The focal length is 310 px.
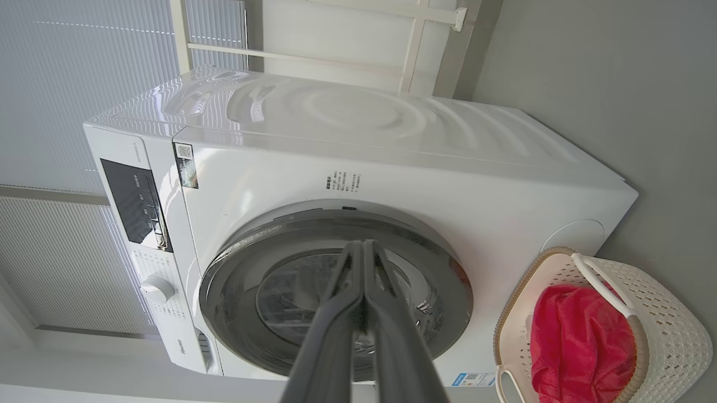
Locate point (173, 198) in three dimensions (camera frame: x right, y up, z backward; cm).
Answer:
(-27.5, 0.4, -45.1)

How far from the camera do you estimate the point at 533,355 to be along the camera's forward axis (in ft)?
1.56

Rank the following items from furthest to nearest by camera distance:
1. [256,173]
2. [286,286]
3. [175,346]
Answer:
[175,346] → [286,286] → [256,173]

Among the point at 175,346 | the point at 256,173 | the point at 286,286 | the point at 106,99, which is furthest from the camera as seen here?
the point at 106,99

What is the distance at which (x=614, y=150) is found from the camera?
584 mm

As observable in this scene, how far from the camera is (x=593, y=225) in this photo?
47.1 centimetres

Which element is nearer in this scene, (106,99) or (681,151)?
(681,151)

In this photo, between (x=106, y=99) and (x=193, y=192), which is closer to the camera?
(x=193, y=192)

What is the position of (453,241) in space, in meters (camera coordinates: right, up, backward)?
(0.148, -0.064, -0.482)

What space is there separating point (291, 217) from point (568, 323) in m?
0.45

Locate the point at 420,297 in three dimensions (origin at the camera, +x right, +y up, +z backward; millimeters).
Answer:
(106, -166, -523)

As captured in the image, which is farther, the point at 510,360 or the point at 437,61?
the point at 437,61

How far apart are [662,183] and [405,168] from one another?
419 millimetres

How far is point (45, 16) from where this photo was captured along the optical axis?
1.09 meters

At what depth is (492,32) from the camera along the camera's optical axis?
1.11 meters

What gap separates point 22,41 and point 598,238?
1.87 meters

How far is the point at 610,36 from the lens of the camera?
62.8 cm

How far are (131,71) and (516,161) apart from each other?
4.562ft

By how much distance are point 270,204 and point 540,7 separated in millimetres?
947

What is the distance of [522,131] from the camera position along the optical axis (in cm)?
66.8

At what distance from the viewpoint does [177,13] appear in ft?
2.90

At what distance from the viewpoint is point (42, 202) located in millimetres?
1394

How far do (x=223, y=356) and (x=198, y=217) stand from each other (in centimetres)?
34.6
